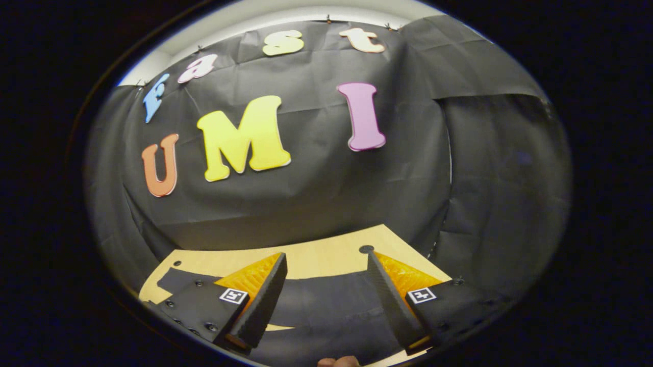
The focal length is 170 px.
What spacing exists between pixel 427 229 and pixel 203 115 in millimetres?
1240

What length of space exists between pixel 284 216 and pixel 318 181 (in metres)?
0.20

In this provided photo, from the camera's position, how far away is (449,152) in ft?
2.13

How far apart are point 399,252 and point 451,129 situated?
691mm

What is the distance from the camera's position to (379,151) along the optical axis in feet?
2.02

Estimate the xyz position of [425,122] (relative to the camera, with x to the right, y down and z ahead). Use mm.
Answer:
(457, -347, 609)

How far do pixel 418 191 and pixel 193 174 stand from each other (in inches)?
39.03

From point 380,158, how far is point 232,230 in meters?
0.69

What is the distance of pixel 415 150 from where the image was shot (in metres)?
0.64

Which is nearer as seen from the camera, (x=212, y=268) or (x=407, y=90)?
(x=212, y=268)

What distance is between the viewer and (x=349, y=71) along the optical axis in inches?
20.84

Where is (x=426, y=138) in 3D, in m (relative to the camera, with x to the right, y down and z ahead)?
(0.459, -0.259, 0.630)

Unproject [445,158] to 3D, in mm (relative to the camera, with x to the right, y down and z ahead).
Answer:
(586, -164, 655)

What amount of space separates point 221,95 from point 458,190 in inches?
48.15

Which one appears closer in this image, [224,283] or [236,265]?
[224,283]

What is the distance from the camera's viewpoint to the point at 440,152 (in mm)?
643

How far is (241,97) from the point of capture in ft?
1.58

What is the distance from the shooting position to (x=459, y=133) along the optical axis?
557 mm

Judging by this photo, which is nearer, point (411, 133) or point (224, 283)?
point (224, 283)

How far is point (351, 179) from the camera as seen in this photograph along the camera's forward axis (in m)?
0.62

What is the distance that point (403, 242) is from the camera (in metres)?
0.52

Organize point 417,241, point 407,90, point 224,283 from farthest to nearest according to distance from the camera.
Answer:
point 417,241, point 407,90, point 224,283

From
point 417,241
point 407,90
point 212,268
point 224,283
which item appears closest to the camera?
point 224,283
